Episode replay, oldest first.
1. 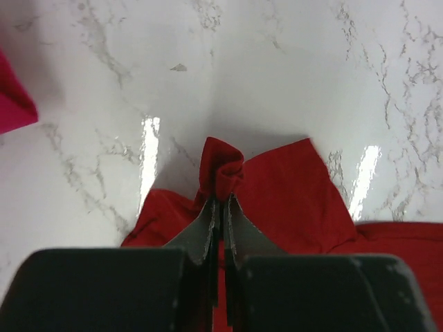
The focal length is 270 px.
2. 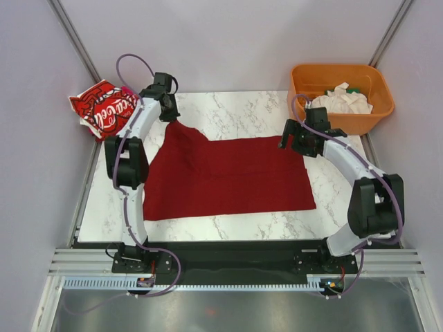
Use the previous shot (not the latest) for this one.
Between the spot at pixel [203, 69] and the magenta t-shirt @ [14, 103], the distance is 12.6 cm.
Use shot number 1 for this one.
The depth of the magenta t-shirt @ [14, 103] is 16.6 cm.
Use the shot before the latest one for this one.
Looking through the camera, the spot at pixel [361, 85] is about 22.2 cm away.
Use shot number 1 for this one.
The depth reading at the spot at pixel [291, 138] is 23.0 cm.
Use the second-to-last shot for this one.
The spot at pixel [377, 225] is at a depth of 26.1 cm.
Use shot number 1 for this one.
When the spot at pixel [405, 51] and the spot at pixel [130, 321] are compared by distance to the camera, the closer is the spot at pixel [130, 321].
